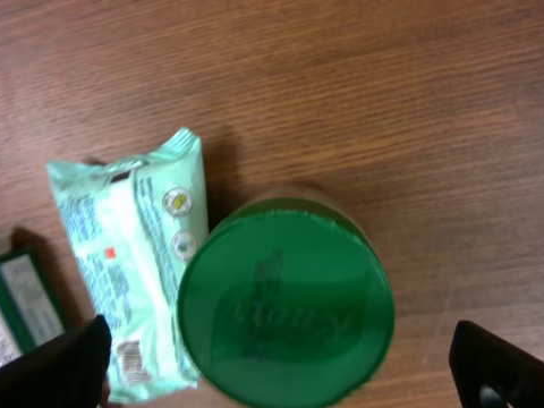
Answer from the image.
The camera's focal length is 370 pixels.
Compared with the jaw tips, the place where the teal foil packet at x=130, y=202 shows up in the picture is higher.
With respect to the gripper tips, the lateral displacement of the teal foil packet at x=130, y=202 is 6.6 centimeters left.
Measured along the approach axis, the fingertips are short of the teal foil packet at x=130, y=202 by 7.5 centimeters.
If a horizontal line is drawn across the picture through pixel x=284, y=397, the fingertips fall above it.
